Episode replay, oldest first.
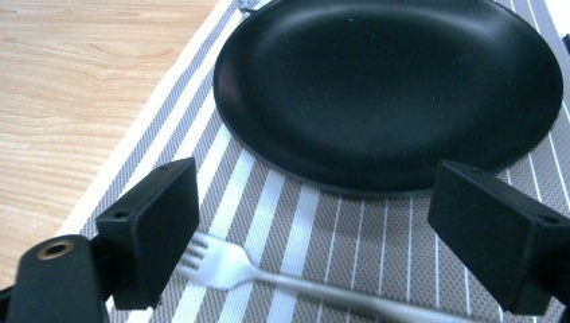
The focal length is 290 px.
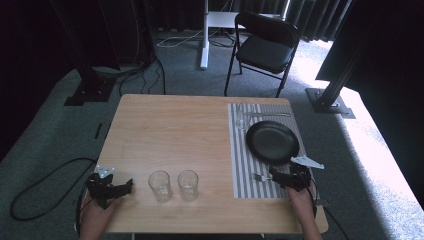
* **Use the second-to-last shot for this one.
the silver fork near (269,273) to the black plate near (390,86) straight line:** 0.152 m
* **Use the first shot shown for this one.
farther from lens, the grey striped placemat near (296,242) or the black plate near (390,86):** the black plate
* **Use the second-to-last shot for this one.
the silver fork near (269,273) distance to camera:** 0.145 m
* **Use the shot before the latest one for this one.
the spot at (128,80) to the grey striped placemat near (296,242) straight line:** 0.210 m
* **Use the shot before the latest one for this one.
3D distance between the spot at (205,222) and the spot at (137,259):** 0.105 m
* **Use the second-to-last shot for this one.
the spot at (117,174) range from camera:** 0.197 m
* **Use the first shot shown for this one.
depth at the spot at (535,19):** 0.235 m
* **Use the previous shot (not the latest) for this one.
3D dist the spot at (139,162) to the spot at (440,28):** 0.250 m
